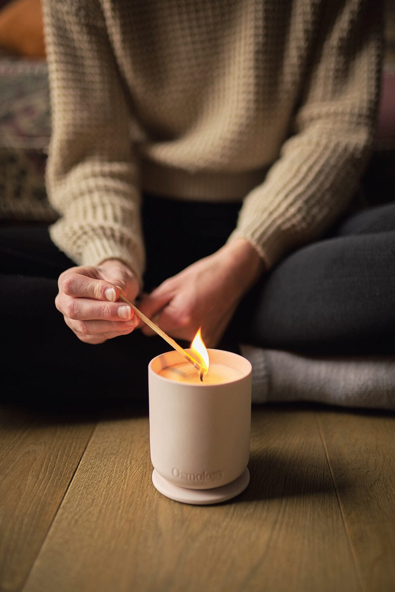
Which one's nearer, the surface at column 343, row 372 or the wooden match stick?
wooden match stick
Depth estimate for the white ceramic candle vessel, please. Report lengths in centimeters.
54.5
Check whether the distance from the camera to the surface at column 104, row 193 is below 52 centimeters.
no
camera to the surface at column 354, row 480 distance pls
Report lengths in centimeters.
61.3
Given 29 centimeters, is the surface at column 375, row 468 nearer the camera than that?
no
